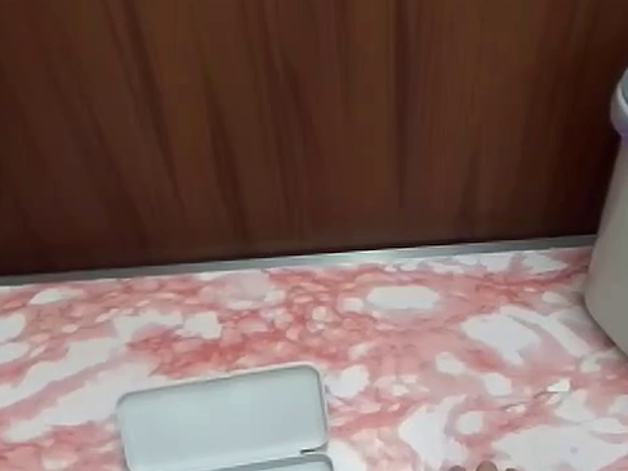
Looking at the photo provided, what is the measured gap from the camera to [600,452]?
2.165ft

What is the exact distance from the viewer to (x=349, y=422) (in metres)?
0.70

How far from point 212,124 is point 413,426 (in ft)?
1.27

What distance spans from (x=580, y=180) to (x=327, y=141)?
32.0 cm

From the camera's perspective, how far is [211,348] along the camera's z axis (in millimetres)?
779

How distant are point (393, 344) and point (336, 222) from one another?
0.595 ft

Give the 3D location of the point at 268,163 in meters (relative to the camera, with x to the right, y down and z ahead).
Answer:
(-0.052, -0.082, 0.793)

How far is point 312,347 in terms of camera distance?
771mm

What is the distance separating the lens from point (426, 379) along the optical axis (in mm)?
734

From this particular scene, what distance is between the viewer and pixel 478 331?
769mm

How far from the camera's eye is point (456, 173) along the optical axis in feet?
2.67

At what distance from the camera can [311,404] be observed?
665mm

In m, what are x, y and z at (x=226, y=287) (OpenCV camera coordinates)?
(-0.108, 0.066, 0.842)

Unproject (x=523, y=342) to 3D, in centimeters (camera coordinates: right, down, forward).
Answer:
(23.6, 12.1, 75.8)

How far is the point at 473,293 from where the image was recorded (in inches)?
31.77
